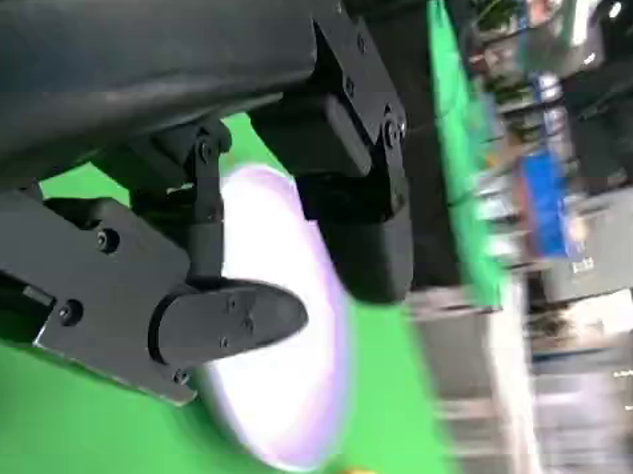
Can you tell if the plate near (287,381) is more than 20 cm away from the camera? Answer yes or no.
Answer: Yes.
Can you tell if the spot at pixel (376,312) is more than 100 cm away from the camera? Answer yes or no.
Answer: No.
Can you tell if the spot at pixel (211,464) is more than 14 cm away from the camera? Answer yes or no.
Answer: Yes.
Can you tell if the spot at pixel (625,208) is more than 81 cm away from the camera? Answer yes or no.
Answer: Yes.
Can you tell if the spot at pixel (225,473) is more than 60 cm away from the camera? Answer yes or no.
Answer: No.
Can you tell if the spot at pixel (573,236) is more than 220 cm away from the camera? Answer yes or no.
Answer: No.
